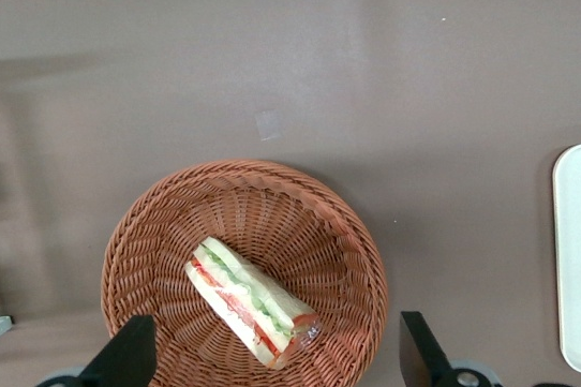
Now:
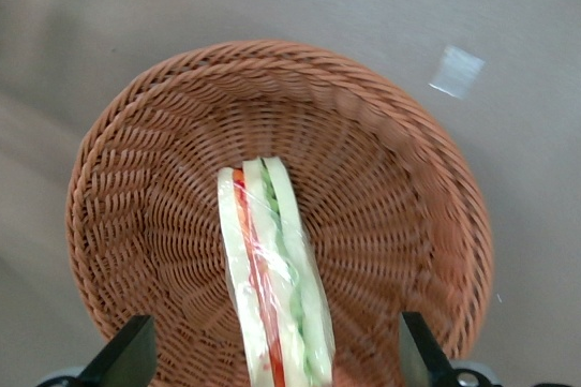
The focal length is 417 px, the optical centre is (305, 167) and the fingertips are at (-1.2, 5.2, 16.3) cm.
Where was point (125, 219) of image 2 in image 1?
[144, 305]
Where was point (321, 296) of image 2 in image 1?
[270, 290]
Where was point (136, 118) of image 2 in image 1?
[133, 235]
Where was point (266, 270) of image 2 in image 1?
[233, 297]
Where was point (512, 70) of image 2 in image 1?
[292, 103]
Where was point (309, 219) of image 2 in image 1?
[259, 259]
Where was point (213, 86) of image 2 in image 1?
[175, 199]
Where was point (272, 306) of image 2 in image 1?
[245, 311]
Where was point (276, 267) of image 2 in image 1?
[237, 292]
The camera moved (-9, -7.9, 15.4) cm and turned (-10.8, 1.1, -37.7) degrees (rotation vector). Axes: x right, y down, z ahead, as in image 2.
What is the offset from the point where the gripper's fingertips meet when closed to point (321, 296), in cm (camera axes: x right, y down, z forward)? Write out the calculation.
Same point in image 1: (270, 290)
Lens distortion: small
Without the rotation = (270, 290) rotated by (10.8, -1.1, 37.7) degrees = (222, 166)
Parallax in y = 166 − 296 = -130 px
Pixels from centre = 166 − 167 = -1 px
Depth = (focal length × move down − pixels from centre × move ahead) ÷ parallax = (417 × (-7.9) − (-1) × 15.4) ÷ (-130) = (-3294.3 − (-15.4)) ÷ (-130) = -3278.9 ÷ (-130) = 25.2 cm
Right of the camera = (x − centre x) × depth ÷ focal length = (321 − 305) × 25.2 ÷ 417 = 1.0 cm
Down from the camera = (y − centre y) × depth ÷ focal length = (296 − 167) × 25.2 ÷ 417 = 7.8 cm
From the fingertips = (right, down, depth) − fingertips = (1.0, 7.8, 25.2) − (-1.2, 5.2, 16.3) = (2.2, 2.6, 8.9) cm
Would the fingertips close on that exact spot? no
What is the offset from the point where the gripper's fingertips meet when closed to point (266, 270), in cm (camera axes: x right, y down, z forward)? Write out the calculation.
Same point in image 1: (233, 297)
Lens distortion: small
Without the rotation = (233, 297) rotated by (10.8, -1.1, 37.7) degrees = (189, 149)
Parallax in y = 149 − 270 = -121 px
Pixels from centre = 149 − 167 = -18 px
Depth = (focal length × move down − pixels from centre × move ahead) ÷ parallax = (417 × (-7.9) − (-18) × 15.4) ÷ (-121) = (-3294.3 − (-277.2)) ÷ (-121) = -3017.1 ÷ (-121) = 24.9 cm
Right of the camera = (x − centre x) × depth ÷ focal length = (266 − 305) × 24.9 ÷ 417 = -2.3 cm
Down from the camera = (y − centre y) × depth ÷ focal length = (270 − 167) × 24.9 ÷ 417 = 6.2 cm
From the fingertips = (right, down, depth) − fingertips = (-2.3, 6.2, 24.9) − (-1.2, 5.2, 16.3) = (-1.1, 1.0, 8.6) cm
Would the fingertips close on that exact spot? no
